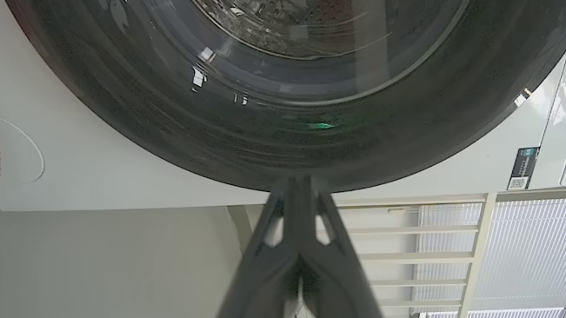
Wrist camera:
- what is distance between the door @ (312,125) and point (446,301)
Measure in millimetres. Roughly is fine.
- About 1987 mm.
- Based on this photo, what's the distance between point (439,168) and point (133,0) in millimetres? Roughly is fine.
- About 355 mm.
- Could you estimate how far point (447,172) is from the camera in millimetres? Roughly is fine.
- About 466 mm.
- Looking at this photo, is point (480,276) or point (439,168) farther from where the picture was taken?
- Point (480,276).
- Quick one: depth of the door @ (312,125) in millimetres? Roughly is fine.
- About 419 mm.
- For point (476,236) and point (133,0), whose distance to the camera is larger?
- Point (476,236).
